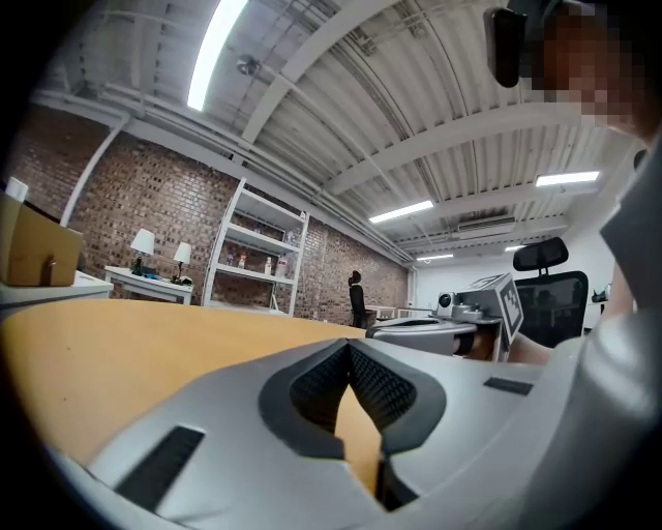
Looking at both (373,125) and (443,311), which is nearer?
(443,311)

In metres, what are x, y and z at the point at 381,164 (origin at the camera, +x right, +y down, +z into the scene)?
(0.638, -1.542, 2.257)

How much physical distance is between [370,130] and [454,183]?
1880 millimetres

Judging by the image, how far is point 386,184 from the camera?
2990 millimetres

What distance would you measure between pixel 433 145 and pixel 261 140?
283.7 centimetres

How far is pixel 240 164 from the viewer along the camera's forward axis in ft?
7.40

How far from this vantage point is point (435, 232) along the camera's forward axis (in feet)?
15.27

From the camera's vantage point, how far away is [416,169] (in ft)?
7.97

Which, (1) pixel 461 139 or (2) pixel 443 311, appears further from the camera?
(1) pixel 461 139

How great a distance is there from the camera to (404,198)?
117.88 inches

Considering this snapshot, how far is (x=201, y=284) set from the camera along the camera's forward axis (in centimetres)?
194.9

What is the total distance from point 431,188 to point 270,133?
3.23 meters

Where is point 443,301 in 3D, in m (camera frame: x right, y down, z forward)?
(0.140, 0.058, 0.189)

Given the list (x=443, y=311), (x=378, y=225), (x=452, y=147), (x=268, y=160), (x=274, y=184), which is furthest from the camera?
(x=378, y=225)

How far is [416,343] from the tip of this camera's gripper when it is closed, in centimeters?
6.0

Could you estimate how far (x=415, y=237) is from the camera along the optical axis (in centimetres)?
507.5

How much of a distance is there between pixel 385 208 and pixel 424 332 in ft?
14.05

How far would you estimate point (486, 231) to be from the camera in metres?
3.22

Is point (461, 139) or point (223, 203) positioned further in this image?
point (223, 203)

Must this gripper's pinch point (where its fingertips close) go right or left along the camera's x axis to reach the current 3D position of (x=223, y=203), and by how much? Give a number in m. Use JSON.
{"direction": "left", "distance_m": 1.960}

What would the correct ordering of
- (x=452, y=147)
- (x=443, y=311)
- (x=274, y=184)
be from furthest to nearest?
1. (x=274, y=184)
2. (x=452, y=147)
3. (x=443, y=311)

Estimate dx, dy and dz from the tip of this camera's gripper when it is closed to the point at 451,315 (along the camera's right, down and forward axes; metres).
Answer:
(0.130, 0.016, 0.057)

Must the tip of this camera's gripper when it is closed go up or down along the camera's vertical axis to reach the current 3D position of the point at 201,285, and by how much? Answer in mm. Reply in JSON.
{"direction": "down", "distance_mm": 348}

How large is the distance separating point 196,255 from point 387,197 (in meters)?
3.60

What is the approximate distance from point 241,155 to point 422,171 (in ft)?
10.54

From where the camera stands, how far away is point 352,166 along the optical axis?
9.014ft

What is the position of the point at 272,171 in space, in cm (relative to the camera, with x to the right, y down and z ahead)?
(-131.2, -168.4, 260.9)
